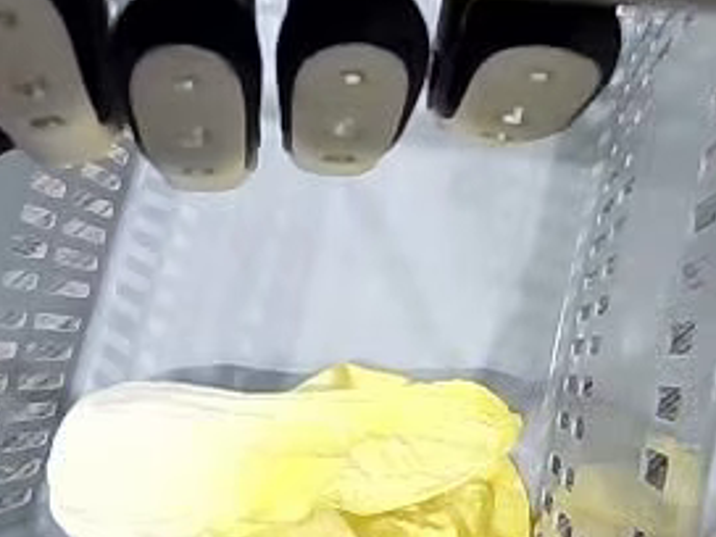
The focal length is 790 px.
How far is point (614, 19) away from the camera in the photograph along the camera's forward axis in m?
0.081

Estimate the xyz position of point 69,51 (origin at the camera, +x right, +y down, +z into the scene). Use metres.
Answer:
(-0.028, -0.022, 0.074)

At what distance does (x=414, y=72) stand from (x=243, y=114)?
1.9 cm

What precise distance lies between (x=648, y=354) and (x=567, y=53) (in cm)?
8.4

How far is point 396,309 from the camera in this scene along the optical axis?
322 millimetres

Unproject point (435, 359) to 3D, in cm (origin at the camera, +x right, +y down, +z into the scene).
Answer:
(2.9, 3.4, 32.2)

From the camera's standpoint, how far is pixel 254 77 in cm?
8.1

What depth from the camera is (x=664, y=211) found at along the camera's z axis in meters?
0.162

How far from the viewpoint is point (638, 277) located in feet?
0.575

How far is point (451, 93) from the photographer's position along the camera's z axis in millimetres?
88

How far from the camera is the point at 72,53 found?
0.074 m

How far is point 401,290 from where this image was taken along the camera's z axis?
1.051 feet

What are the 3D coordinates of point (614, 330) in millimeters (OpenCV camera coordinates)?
(56, 13, 192)

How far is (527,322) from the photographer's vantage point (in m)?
0.315
